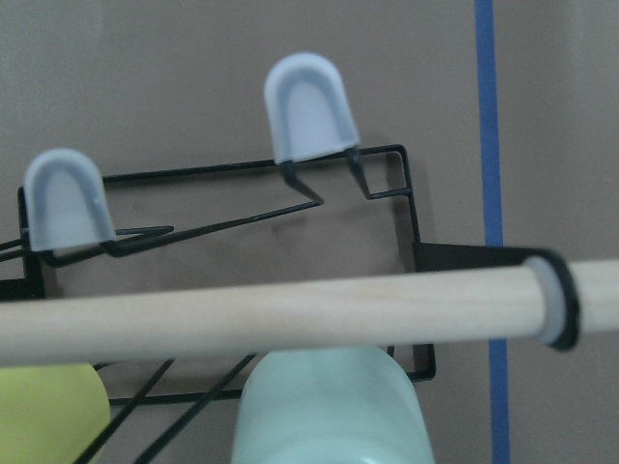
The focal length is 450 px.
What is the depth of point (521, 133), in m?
0.259
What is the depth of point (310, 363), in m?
0.156
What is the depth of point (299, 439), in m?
0.115
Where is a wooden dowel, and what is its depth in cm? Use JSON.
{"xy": [482, 304], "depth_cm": 8.6}
